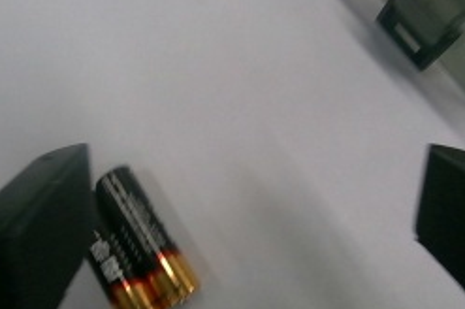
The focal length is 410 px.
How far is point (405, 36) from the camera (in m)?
0.150
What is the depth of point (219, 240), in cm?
14.7
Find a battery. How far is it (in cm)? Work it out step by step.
Position in the image: (134, 223)
Opposite edges: (106, 175), (181, 299)
Apparent size = √((181 − 106)² + (299 − 175)²) = 145 px
True size ≈ 4.8 cm
Distance = focal length × true size ÷ apparent size = 410 × 4.8 ÷ 145 = 13.6 cm
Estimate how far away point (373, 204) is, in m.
0.146
